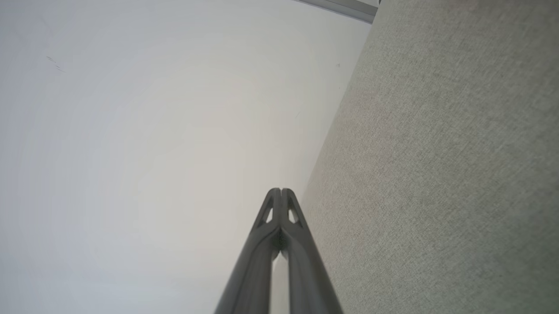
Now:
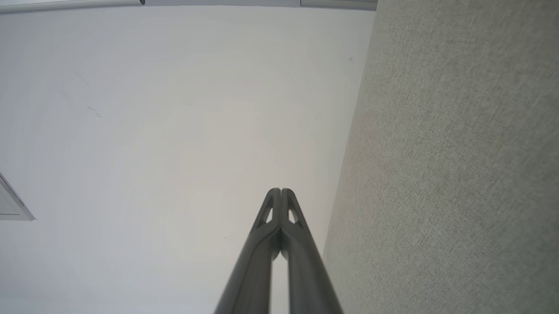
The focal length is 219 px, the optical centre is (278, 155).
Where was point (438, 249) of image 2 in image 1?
[392, 261]
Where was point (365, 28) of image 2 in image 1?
[357, 38]
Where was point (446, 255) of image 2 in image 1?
[398, 267]
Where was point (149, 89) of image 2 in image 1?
[125, 55]
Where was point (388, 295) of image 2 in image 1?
[340, 296]
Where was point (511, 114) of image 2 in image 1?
[477, 154]
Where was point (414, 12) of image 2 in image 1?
[408, 38]
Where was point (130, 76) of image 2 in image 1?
[105, 36]
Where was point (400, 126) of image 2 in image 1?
[376, 143]
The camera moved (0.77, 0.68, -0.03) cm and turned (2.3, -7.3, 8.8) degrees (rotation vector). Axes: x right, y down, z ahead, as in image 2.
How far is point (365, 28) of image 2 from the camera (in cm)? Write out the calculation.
Match in image 1: (357, 38)
Lens distortion: small
Corrected for the turn = (357, 38) rotated by (-2.3, 7.3, -8.8) degrees = (369, 30)
Parallax in x = 369 − 365 = 4 px, too small to triangulate
Depth by eye ≈ 49.6 cm
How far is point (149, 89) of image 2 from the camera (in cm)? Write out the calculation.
Match in image 1: (125, 55)
Lens distortion: small
Corrected for the turn = (125, 55) rotated by (-2.3, 7.3, -8.8) degrees = (154, 93)
Parallax in x = 154 − 149 = 5 px, too small to triangulate
Depth by eye ≈ 49.4 cm
